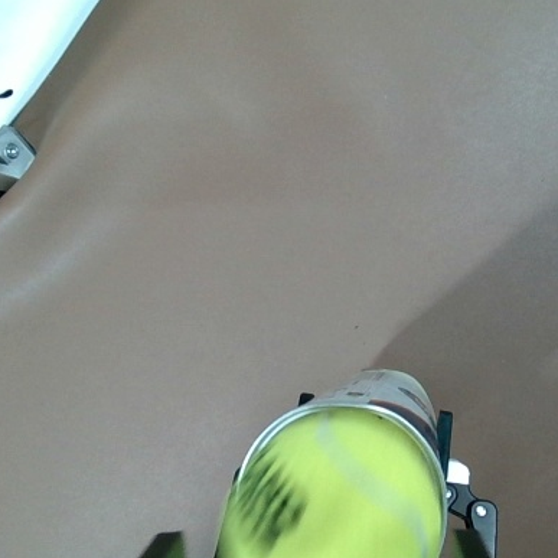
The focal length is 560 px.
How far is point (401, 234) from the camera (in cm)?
40.2
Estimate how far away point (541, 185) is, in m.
0.385
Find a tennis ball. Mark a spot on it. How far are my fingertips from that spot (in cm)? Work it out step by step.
Where the fingertips would meet: at (318, 548), depth ≈ 16.4 cm
Tennis ball: at (333, 527), depth ≈ 15.4 cm
Ahead = object depth - fingertip depth = 15.4 - 16.4 = -1.0 cm
Right of the fingertips ≈ 0.5 cm
Down from the fingertips ≈ -1.0 cm
Straight-line distance = √(ahead² + right² + down²) = √((-1.0)² + 0.5² + (-1.0)²) = 1.5 cm
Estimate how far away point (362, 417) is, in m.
0.201
